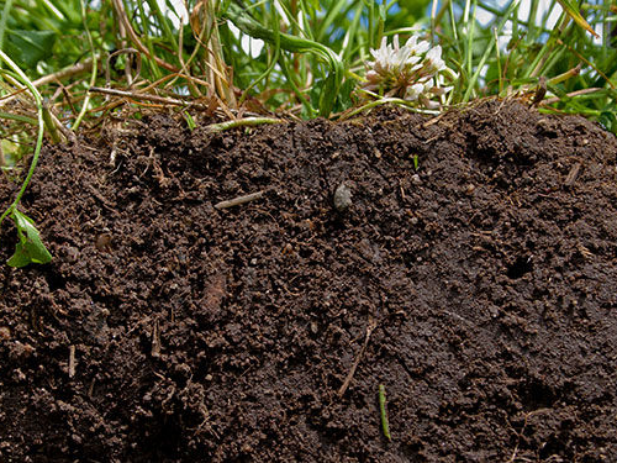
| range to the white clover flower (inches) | 6.4 |
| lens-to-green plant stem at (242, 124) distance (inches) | 6.0 |
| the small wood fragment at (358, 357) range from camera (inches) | 5.5 |
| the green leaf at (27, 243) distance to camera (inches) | 5.3 |
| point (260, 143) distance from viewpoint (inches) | 6.0 |
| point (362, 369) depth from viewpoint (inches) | 5.5 |
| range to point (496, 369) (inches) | 5.5 |
